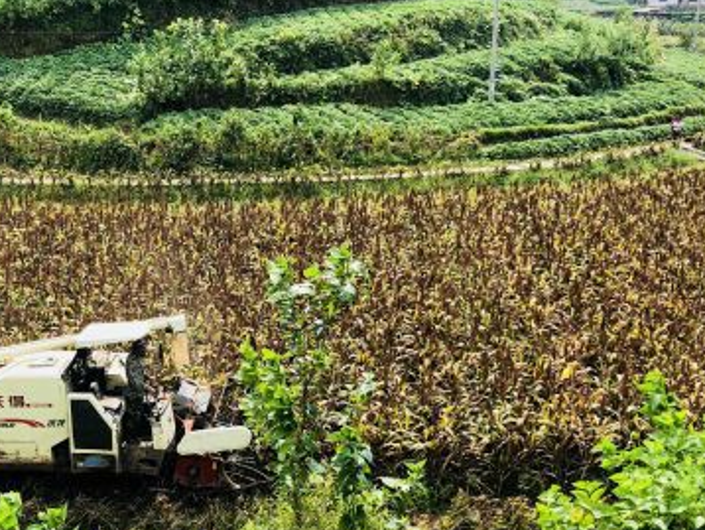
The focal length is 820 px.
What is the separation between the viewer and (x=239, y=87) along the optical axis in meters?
25.0

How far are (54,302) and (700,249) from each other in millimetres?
10402

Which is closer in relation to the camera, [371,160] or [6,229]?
[6,229]

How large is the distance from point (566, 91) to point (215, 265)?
805 inches

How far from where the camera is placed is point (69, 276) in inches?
494

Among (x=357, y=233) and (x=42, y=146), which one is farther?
(x=42, y=146)

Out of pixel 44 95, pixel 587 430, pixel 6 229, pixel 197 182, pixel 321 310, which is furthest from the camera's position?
pixel 44 95

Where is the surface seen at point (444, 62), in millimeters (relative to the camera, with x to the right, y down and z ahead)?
(3186, -7152, 29609)

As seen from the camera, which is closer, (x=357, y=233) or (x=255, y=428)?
(x=255, y=428)

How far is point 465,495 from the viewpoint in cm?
864

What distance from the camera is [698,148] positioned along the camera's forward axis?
26.4m

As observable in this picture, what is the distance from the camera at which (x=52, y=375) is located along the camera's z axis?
306 inches

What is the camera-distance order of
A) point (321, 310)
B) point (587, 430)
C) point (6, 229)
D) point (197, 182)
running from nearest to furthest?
point (321, 310)
point (587, 430)
point (6, 229)
point (197, 182)

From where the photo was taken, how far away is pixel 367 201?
696 inches

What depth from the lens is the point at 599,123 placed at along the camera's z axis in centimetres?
2735

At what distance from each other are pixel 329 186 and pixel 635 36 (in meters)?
20.3

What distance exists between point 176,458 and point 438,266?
6.00m

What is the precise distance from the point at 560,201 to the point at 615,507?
12.3 m

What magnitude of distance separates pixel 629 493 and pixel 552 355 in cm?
488

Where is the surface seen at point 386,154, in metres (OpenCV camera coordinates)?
(0.93, -3.06, 23.13)

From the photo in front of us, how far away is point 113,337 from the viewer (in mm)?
7868

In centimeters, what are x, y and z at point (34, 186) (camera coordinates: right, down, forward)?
(-762, -190, 1923)

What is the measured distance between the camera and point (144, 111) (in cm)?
2351
